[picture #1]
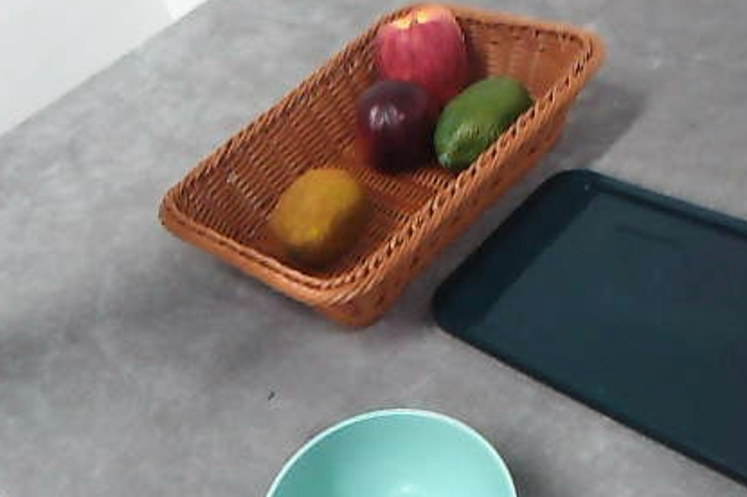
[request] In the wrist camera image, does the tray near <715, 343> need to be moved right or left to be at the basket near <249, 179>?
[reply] left
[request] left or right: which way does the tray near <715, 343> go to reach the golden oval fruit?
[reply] left
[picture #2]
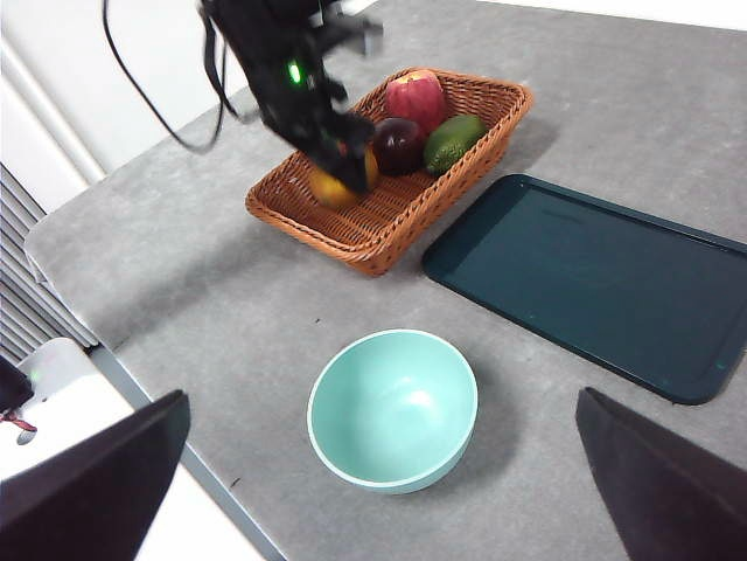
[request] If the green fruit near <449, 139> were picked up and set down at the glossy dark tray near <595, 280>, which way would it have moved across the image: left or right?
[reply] right
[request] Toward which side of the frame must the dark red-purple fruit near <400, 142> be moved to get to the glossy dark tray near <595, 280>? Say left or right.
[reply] right
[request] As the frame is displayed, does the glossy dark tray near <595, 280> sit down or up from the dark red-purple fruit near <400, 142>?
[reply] down
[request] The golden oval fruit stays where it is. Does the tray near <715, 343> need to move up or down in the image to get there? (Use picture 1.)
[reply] up
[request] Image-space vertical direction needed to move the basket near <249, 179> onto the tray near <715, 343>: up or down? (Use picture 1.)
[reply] down
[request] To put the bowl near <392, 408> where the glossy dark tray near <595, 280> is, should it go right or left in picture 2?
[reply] right
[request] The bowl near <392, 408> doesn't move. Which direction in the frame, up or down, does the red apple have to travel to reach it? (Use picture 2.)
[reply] down
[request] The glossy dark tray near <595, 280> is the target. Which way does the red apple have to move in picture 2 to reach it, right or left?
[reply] right
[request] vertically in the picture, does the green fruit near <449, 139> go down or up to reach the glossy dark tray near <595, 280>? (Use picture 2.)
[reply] down
